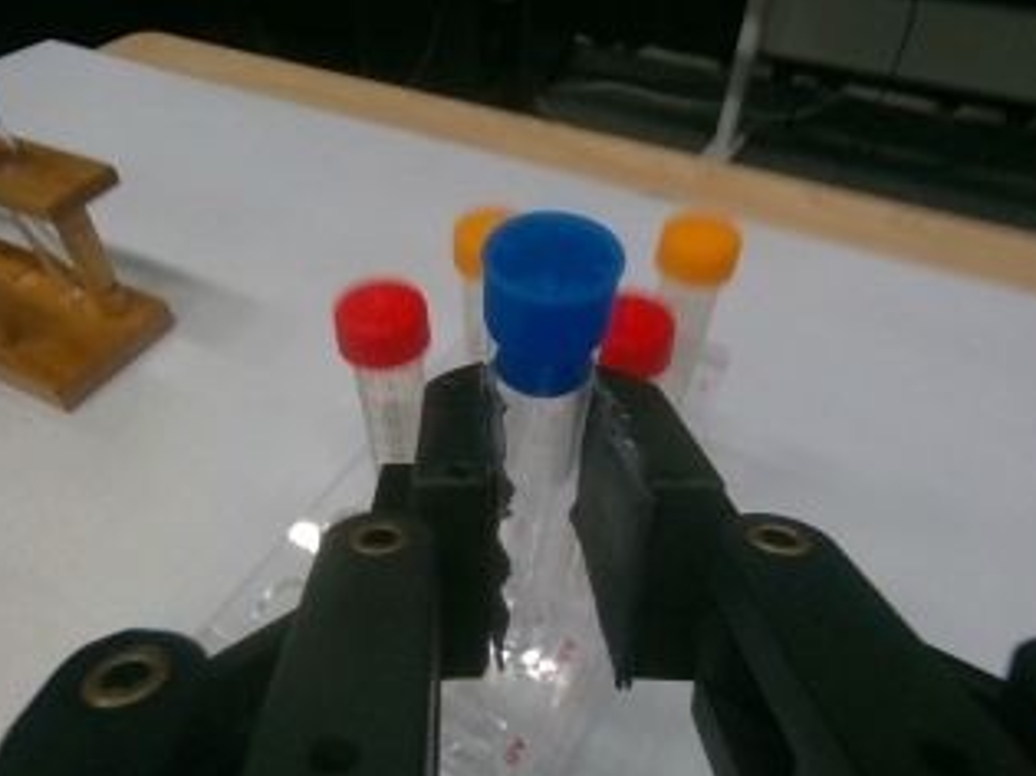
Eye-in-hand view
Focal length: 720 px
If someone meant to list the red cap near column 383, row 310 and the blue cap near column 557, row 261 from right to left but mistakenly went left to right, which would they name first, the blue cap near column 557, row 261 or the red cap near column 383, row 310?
The red cap.

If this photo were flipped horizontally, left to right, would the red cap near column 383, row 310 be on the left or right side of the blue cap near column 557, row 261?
Right.

